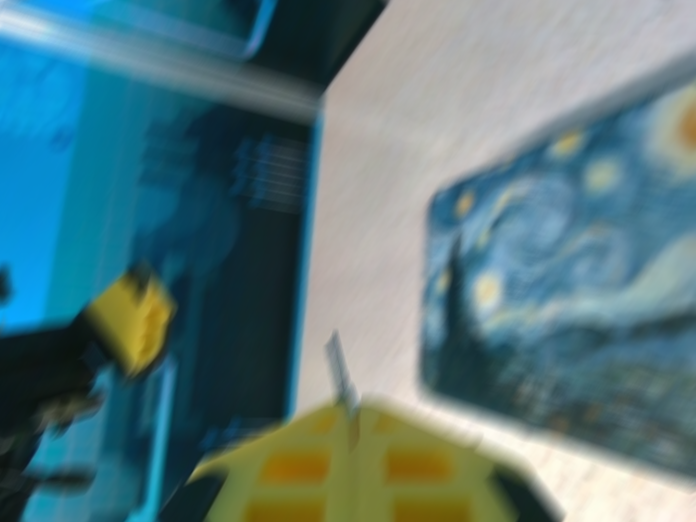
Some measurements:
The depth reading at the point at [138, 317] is 25.7 cm.
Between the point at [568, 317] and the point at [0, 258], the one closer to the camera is the point at [568, 317].
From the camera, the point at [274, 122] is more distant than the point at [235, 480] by 79.2 cm.
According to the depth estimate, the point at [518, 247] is 19.9 cm from the camera.
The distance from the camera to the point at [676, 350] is 13.2 cm.
